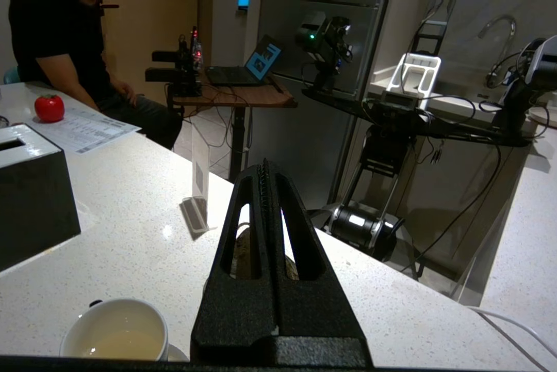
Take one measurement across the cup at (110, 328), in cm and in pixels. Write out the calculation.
Physical size ≈ 8.8 cm
Edge pixels: (71, 327), (167, 330)
Apparent size = sqrt((167 - 71)^2 + (330 - 327)^2) = 96 px
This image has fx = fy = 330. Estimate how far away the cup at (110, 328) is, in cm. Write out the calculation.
Distance from the camera = focal length * physical size / apparent size = 330 * 8.8 / 96 = 30.3 cm
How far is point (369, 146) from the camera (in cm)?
120.3
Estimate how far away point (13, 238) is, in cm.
46.9
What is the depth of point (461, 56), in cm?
163.7
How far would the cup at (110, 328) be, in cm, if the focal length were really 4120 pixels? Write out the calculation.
Distance from the camera = focal length * physical size / apparent size = 4120 * 8.8 / 96 = 377.7 cm
